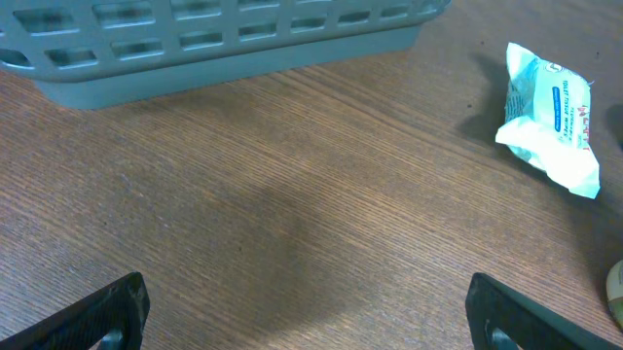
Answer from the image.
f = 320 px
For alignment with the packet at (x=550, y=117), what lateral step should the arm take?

Relative to the jaws, the side-to-side position of the packet at (x=550, y=117) is 171mm to the right.

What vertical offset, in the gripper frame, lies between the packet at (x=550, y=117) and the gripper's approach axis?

Relative to where the jaws point in the wrist view, the packet at (x=550, y=117) is 16mm up.

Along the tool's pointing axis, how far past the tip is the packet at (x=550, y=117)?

The gripper's remaining advance to be level with the packet at (x=550, y=117) is 149mm.

